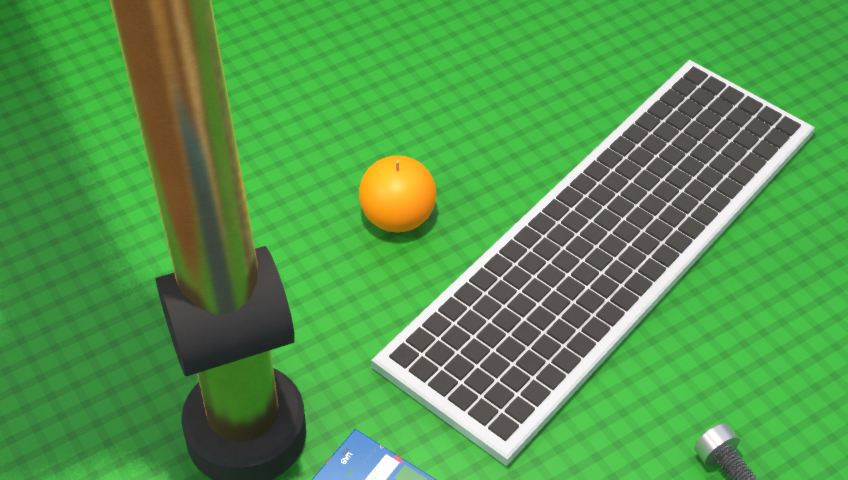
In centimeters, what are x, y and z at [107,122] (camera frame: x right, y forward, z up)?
(-27.8, 117.4, 10.3)

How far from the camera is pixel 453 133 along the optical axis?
1.171 meters

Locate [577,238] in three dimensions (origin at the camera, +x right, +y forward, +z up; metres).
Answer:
(0.123, 1.075, 0.001)

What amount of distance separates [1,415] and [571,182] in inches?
19.14

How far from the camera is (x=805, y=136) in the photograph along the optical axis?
115.6cm

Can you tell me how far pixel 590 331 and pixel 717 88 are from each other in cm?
29.6

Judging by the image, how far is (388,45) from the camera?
1.241 metres

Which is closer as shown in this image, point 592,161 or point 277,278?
point 277,278

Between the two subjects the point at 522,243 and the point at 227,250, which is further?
the point at 522,243

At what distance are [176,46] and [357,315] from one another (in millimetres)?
398

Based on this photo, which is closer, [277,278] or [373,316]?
[277,278]

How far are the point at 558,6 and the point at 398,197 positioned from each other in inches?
12.89

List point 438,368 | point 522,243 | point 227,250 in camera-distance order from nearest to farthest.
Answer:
point 227,250, point 438,368, point 522,243

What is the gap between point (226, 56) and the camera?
1.229 metres

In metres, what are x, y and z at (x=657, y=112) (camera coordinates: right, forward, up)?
(0.204, 1.166, 0.111)

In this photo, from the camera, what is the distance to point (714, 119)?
45.74 inches

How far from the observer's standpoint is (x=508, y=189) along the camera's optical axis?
1.130 metres

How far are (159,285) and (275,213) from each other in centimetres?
28.9

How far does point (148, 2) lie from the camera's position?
0.668 meters

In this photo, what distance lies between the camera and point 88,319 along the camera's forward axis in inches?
40.94

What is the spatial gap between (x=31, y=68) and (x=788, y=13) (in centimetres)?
71.0

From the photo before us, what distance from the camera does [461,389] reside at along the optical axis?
38.71 inches

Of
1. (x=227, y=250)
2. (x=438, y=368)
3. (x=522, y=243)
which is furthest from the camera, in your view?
(x=522, y=243)
